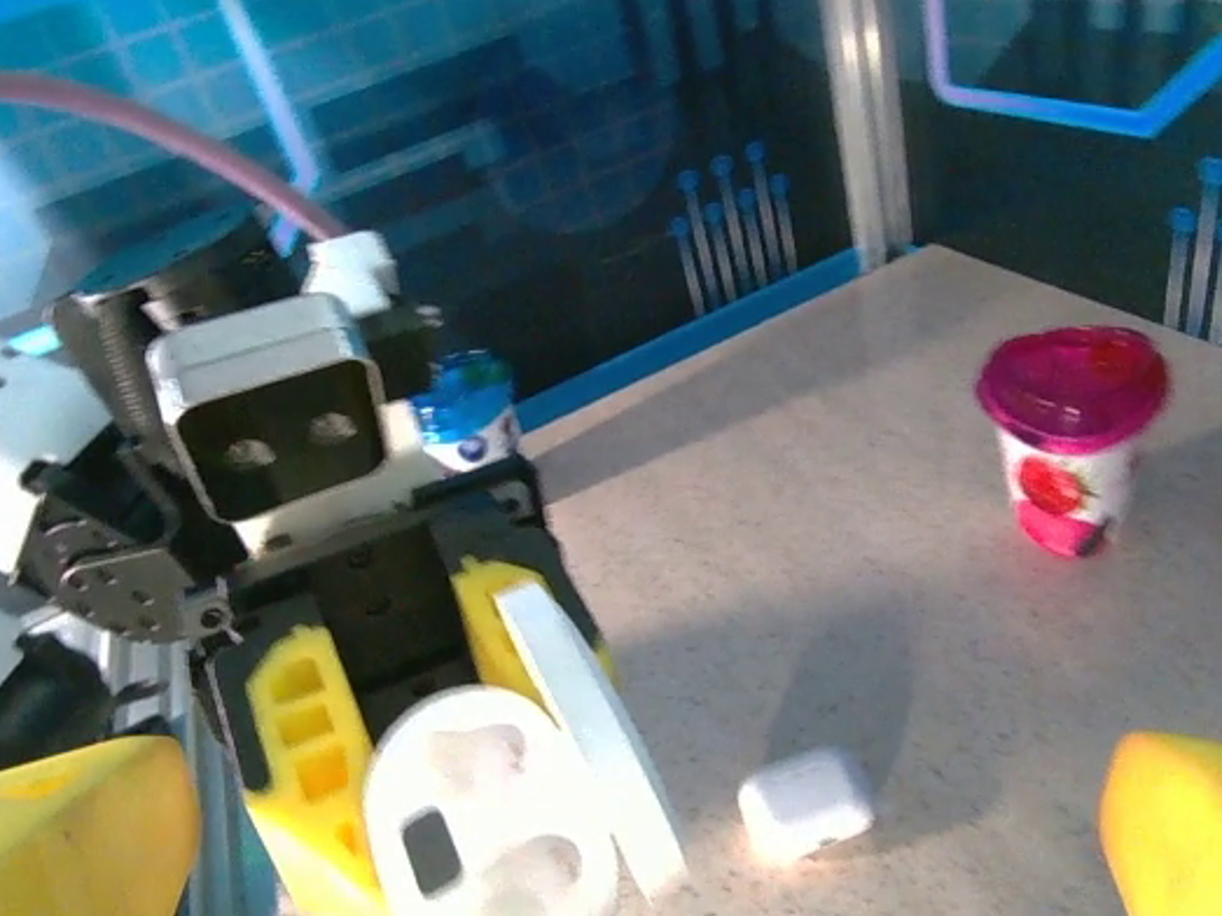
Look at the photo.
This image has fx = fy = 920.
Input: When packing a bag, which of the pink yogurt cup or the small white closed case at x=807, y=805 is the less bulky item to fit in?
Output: the small white closed case
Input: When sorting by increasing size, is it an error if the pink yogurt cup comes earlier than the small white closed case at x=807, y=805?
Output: yes
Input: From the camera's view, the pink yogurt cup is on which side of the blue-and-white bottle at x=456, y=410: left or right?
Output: right
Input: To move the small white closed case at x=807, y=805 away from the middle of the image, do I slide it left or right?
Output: right
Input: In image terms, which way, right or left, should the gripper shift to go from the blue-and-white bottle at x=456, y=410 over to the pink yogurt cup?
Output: right
